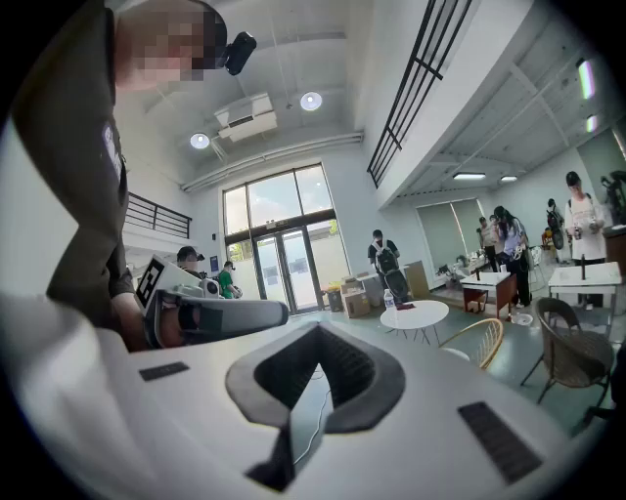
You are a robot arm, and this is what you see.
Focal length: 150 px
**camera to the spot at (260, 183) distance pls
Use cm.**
approximately 435.9 centimeters

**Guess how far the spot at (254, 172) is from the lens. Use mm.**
approximately 4093 millimeters

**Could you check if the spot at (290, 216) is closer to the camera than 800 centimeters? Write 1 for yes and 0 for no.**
1

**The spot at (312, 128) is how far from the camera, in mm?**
approximately 3927 millimeters

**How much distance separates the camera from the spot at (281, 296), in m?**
approximately 3.853 meters

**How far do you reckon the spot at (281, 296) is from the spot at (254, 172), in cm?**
approximately 380.3 centimeters

